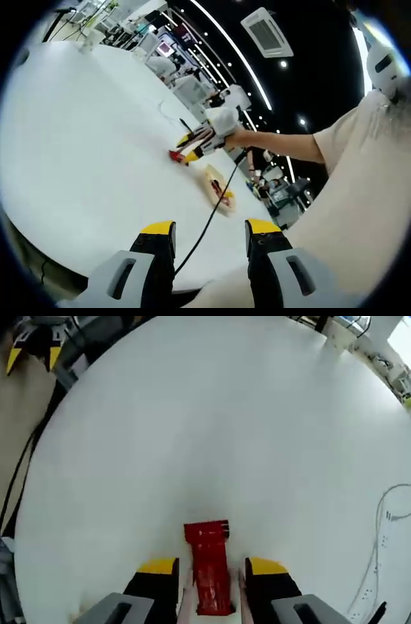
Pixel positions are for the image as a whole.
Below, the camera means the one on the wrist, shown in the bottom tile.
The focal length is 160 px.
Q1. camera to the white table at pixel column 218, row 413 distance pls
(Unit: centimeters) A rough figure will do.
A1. 17

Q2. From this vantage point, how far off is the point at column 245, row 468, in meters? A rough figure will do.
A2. 0.15

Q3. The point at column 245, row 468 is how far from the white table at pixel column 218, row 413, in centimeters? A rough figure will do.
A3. 7

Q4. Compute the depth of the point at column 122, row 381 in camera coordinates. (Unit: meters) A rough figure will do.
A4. 0.20

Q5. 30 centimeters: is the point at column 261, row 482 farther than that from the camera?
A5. no

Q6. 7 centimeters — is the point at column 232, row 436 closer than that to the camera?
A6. no

